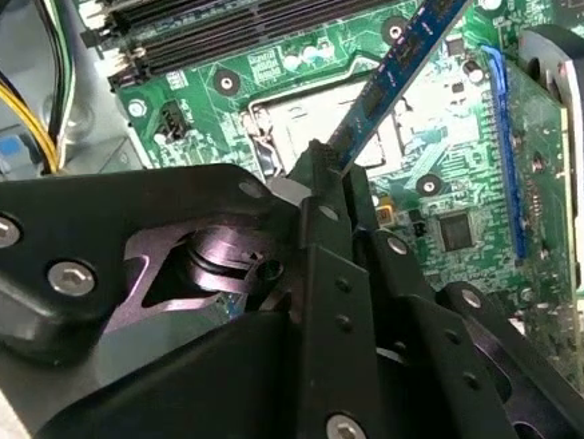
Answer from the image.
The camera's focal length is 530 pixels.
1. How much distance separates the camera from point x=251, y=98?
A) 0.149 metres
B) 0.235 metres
B
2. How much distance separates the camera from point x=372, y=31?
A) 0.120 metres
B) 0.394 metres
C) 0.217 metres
C
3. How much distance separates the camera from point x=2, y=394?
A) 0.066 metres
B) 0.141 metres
A
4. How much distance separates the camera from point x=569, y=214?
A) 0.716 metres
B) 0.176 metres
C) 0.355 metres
B
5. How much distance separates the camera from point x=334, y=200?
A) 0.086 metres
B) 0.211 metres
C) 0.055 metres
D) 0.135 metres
D
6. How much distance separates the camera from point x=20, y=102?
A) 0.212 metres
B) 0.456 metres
A
